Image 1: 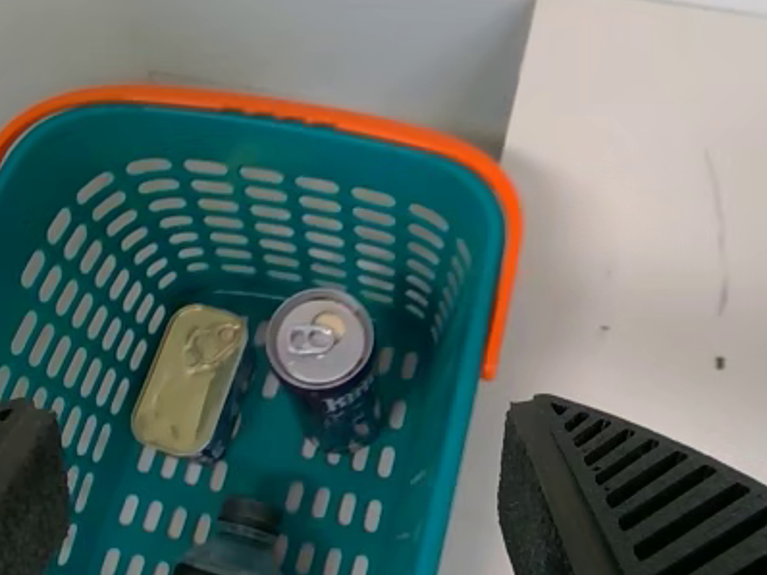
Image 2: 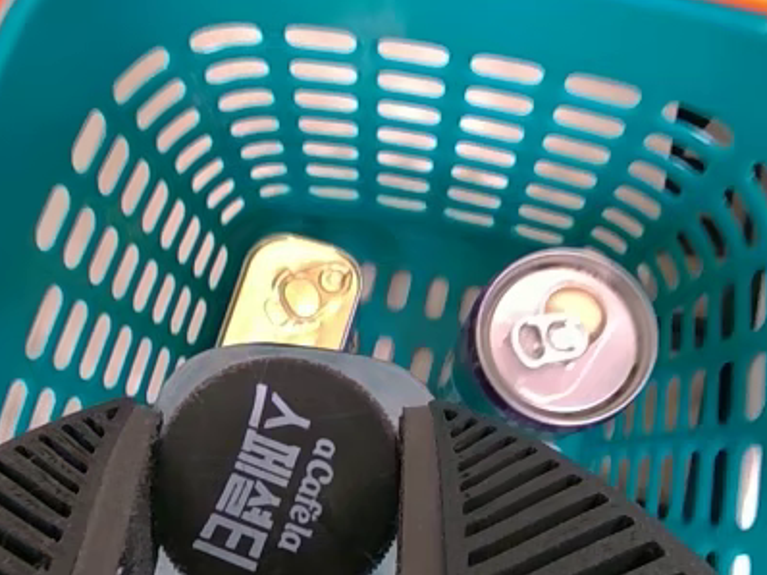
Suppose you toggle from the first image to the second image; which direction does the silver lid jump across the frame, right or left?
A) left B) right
B)

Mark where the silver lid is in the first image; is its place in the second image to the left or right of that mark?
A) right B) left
A)

